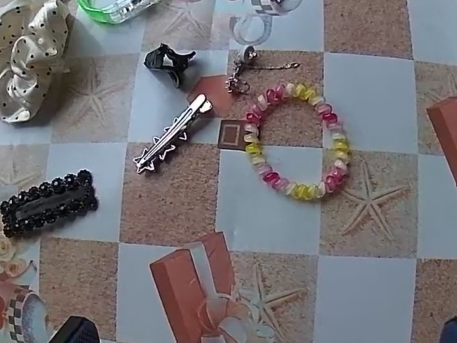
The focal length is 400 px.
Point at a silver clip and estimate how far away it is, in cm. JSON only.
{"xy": [178, 133], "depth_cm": 25.3}
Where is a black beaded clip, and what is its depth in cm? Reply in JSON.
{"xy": [39, 206], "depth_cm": 25.5}
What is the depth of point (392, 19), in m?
0.261
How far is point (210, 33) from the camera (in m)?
0.266
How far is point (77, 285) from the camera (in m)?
0.255
